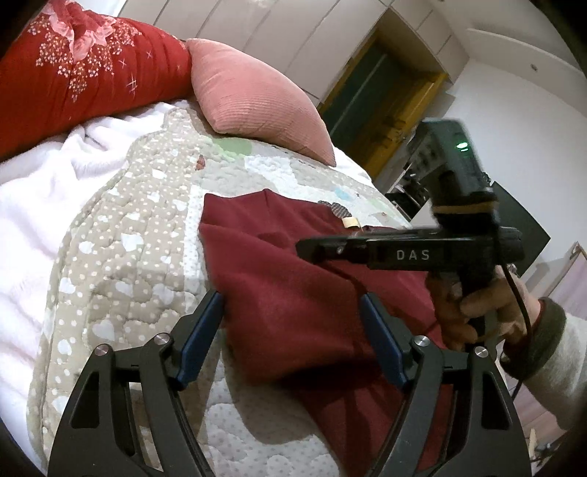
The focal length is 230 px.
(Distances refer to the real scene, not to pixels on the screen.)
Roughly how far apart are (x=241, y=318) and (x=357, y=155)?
3.13m

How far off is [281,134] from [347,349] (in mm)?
426

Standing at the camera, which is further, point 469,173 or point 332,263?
point 332,263

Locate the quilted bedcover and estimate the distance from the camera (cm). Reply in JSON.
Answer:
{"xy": [121, 235], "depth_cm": 12.5}

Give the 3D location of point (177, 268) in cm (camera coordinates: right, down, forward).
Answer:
(-7.7, 2.0, 13.9)

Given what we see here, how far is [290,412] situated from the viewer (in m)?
0.10

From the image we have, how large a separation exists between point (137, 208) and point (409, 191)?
8.036 ft

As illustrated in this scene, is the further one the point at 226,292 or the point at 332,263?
the point at 332,263

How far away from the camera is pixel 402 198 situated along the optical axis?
7.193ft

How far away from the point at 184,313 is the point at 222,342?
0.03 meters

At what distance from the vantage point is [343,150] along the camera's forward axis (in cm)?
311.8

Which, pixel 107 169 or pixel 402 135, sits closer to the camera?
pixel 107 169

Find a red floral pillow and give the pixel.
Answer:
[81,70]

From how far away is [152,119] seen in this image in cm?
29.5

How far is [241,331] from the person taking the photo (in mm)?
113

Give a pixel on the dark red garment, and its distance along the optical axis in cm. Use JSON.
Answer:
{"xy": [294, 279], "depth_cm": 13.6}

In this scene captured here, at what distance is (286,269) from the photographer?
0.14m

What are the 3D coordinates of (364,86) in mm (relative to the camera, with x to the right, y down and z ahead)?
(1069, -2214, 2584)

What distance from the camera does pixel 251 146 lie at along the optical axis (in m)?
0.36

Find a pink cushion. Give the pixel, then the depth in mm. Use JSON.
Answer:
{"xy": [253, 99], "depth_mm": 336}

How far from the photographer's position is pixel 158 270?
12.9 cm
